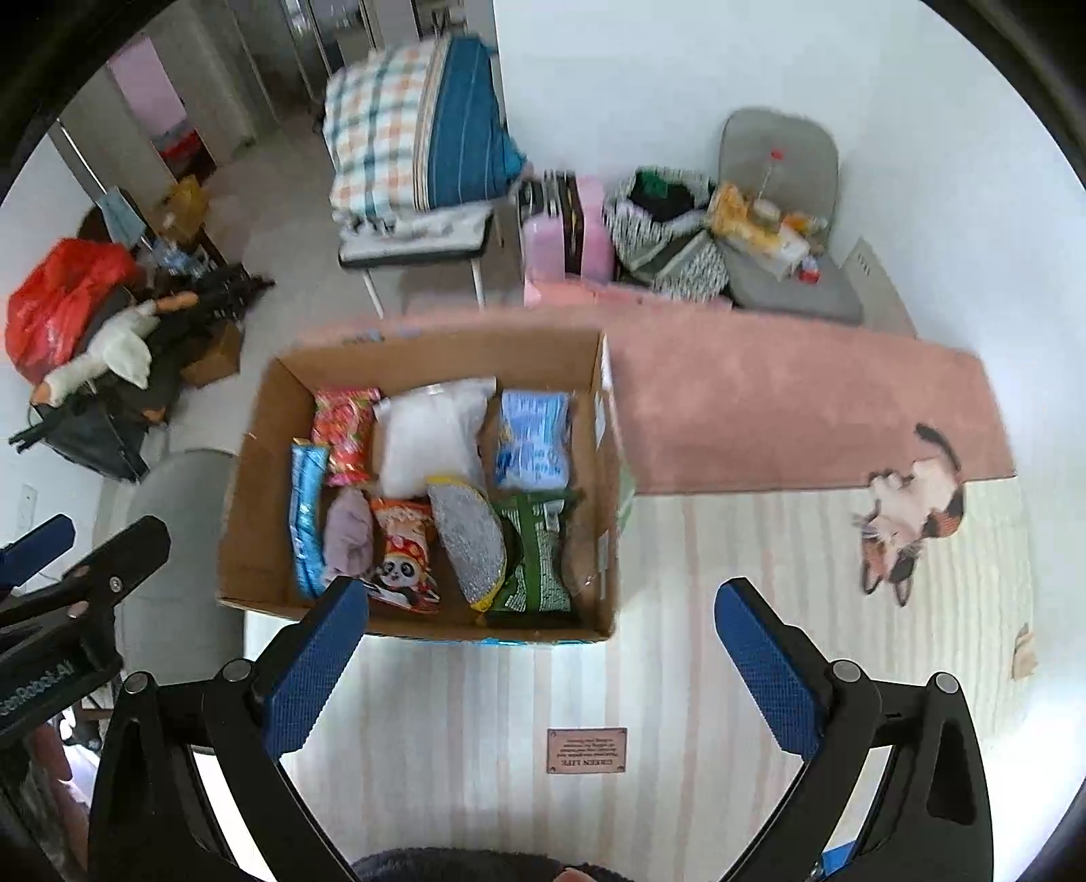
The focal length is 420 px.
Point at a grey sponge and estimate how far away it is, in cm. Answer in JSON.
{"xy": [469, 543], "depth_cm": 33.0}
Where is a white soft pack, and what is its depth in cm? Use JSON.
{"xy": [428, 442], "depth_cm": 36.3}
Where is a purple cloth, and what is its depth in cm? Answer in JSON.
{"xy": [350, 537], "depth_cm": 34.3}
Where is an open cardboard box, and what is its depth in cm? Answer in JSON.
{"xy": [258, 537], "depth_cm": 33.5}
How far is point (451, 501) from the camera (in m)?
0.339
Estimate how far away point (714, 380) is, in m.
0.436
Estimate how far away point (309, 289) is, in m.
1.496
